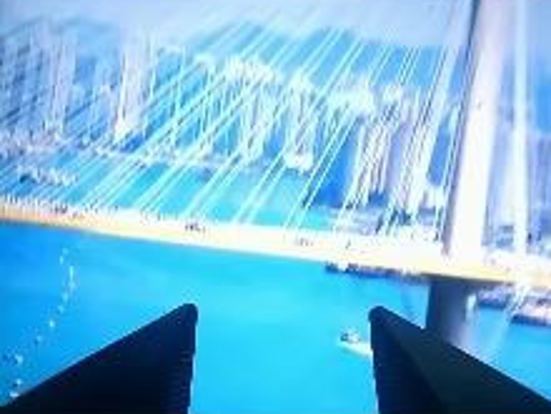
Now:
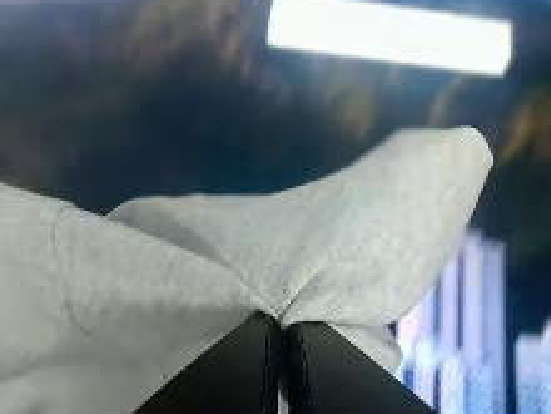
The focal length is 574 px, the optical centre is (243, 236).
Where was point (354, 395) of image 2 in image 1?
on the gripper
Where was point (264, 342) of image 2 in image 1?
on the gripper
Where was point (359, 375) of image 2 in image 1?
on the gripper
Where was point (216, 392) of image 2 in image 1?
on the gripper
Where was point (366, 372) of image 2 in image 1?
on the gripper
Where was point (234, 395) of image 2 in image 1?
on the gripper
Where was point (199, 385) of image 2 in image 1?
on the gripper
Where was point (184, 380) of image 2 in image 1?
on the gripper
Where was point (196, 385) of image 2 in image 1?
on the gripper
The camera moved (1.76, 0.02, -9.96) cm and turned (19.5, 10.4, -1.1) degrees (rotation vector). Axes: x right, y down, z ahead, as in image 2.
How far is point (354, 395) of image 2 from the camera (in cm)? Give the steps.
In image 1: it moves with the camera, so can't triangulate
Depth ~ 10.6 cm
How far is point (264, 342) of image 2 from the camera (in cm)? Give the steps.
In image 1: it moves with the camera, so can't triangulate
Depth ~ 13.8 cm
